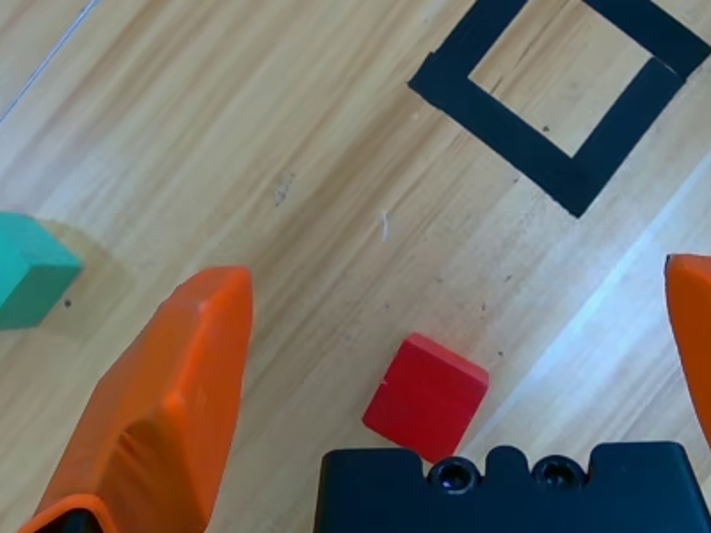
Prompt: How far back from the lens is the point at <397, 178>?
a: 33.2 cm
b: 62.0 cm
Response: a

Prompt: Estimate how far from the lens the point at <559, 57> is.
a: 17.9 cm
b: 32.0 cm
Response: b

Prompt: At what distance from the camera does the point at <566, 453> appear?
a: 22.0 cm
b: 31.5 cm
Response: b

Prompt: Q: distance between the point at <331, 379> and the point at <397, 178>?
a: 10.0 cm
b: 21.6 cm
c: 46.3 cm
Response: a

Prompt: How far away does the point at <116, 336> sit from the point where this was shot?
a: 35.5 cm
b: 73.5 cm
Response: a

